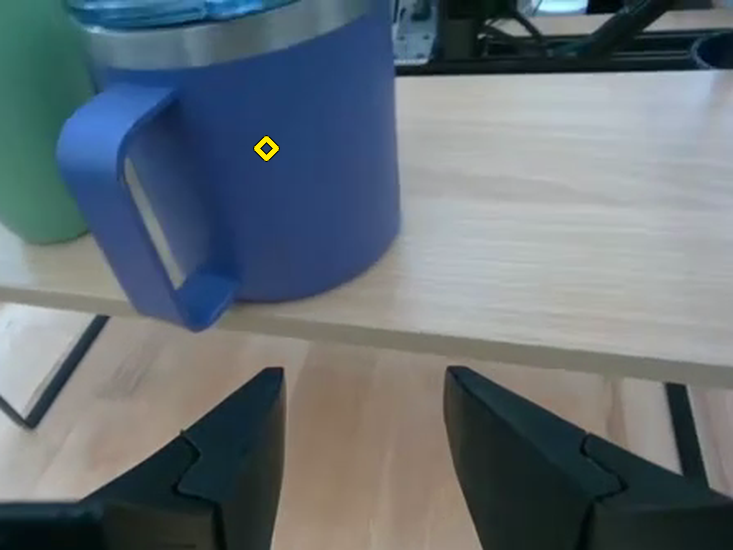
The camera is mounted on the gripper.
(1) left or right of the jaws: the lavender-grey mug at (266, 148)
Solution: Left.
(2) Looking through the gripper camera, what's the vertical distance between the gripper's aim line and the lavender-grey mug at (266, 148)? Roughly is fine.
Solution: 44 mm up.
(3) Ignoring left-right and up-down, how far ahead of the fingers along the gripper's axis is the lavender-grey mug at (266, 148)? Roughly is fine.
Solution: About 65 mm.
